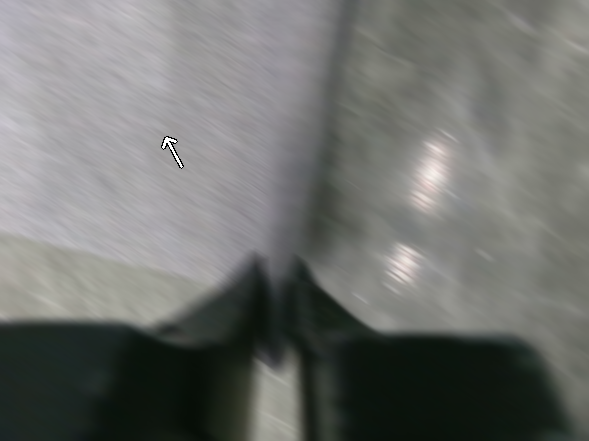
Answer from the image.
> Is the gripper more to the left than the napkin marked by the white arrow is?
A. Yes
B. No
B
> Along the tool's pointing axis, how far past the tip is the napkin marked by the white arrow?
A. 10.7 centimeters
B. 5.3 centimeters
B
